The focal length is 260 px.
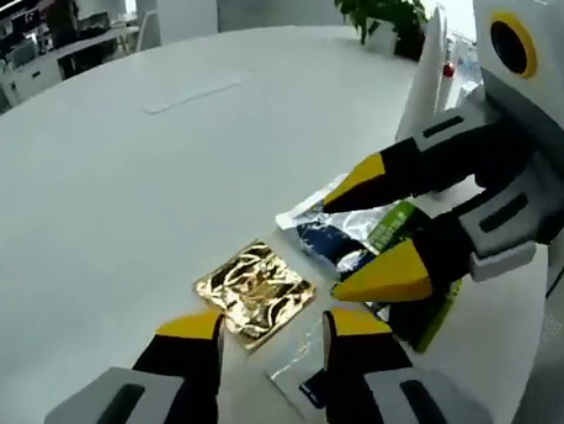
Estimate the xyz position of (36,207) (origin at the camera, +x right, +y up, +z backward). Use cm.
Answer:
(-28.6, -0.2, -20.3)

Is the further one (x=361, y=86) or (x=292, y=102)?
(x=361, y=86)

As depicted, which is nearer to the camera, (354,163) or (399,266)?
(399,266)

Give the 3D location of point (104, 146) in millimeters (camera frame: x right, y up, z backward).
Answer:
(-242, 87, -287)

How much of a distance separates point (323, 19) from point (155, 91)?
8.455ft

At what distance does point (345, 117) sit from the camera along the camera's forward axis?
36.1 cm

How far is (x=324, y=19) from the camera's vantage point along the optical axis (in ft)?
7.039

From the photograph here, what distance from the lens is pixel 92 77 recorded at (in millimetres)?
536

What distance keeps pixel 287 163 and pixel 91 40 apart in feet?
8.320

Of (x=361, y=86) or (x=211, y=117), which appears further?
(x=361, y=86)

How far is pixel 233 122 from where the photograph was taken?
1.092 feet

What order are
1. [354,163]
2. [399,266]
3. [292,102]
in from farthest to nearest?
1. [292,102]
2. [354,163]
3. [399,266]

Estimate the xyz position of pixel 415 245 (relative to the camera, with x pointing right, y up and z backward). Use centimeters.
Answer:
(5.8, -1.5, -10.2)

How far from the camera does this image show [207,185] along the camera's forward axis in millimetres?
245

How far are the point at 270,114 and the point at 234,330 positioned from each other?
0.295 metres

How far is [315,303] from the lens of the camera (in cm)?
17.3

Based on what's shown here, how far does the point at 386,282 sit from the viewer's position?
10.0 centimetres

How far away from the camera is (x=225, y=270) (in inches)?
7.30

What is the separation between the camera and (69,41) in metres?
1.908

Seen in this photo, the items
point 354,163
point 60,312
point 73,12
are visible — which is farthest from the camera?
point 73,12

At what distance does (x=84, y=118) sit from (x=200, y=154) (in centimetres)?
28.6

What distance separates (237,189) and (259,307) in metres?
0.119

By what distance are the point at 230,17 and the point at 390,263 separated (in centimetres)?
376.7
